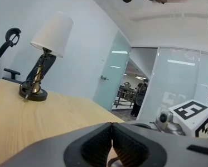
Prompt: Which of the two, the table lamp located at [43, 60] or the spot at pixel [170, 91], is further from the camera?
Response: the spot at pixel [170, 91]

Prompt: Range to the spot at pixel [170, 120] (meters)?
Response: 0.127 meters

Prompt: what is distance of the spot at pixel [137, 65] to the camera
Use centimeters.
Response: 325.1 centimeters

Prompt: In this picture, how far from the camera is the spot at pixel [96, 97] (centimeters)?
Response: 208.5 centimeters

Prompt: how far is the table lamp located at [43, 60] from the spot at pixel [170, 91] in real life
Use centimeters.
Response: 221.1 centimeters

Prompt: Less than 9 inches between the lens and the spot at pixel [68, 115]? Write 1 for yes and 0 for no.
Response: 0

